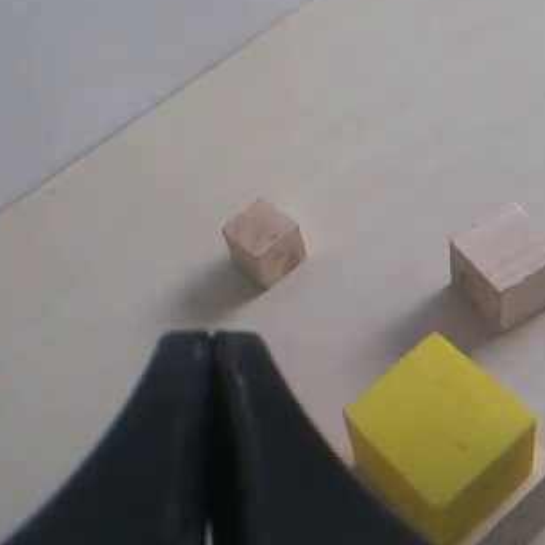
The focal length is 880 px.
Cutting the photo along a vertical line between the bright yellow cube at pixel (441, 436) and the small wood cube at pixel (262, 237), which half, left or right, would the bright yellow cube at pixel (441, 436) end up in?
Right.
So that the arms' paths don't cross, which object should the left-hand arm in the image handle, the small wood cube at pixel (262, 237) or the bright yellow cube at pixel (441, 436)?
The small wood cube.
Sorting the small wood cube at pixel (262, 237) and the bright yellow cube at pixel (441, 436) by pixel row counted from the top, smallest first, which ends up first in the list: the small wood cube at pixel (262, 237) or the bright yellow cube at pixel (441, 436)?
The small wood cube.
If the camera's near clipping plane were pushed steadily outward, which of the bright yellow cube at pixel (441, 436) or the small wood cube at pixel (262, 237) would get clipped first?
The bright yellow cube.
Trimming the image upward from its lower edge, which of the small wooden cube at pixel (510, 264) or the bright yellow cube at pixel (441, 436) is the first to be trimmed off?
The bright yellow cube.
